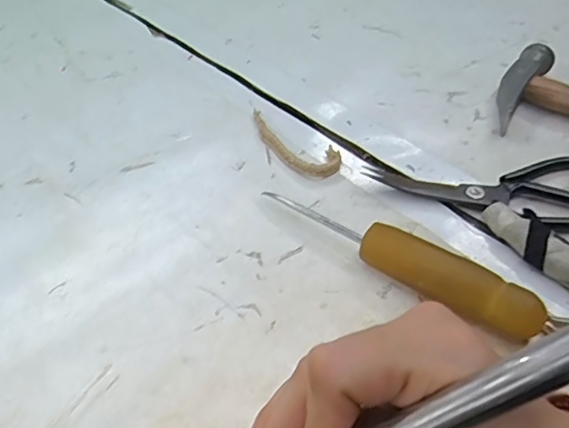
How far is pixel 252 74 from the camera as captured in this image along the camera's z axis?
1.535ft

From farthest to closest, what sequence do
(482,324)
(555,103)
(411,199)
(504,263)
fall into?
(555,103) > (411,199) > (504,263) > (482,324)

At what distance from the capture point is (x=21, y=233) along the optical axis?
0.355 m

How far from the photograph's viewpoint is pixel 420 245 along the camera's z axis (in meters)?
0.304

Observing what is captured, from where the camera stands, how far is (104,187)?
1.244 feet

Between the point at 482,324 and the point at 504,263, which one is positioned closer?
the point at 482,324

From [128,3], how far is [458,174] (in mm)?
399

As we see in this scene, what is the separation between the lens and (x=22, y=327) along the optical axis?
31.0cm

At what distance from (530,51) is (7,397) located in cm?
44.5

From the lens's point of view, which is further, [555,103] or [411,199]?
[555,103]

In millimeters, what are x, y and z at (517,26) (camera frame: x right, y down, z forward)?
(220, -177, 492)

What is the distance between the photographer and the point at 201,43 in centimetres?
50.4

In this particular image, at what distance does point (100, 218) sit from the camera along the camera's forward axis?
1.182ft

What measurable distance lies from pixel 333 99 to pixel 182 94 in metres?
0.127

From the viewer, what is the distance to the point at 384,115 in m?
0.418

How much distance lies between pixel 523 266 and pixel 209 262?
193 mm

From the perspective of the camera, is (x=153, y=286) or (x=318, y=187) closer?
(x=153, y=286)

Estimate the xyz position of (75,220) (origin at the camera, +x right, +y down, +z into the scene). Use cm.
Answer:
(-14.2, 0.4, 35.9)

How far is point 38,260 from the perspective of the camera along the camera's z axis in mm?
340

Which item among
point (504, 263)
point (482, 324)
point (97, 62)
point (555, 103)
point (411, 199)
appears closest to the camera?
point (482, 324)

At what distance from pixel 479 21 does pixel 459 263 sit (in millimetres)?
298

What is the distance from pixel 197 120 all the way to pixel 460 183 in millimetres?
209

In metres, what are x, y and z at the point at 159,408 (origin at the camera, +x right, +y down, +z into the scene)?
(-0.064, 0.100, 0.274)
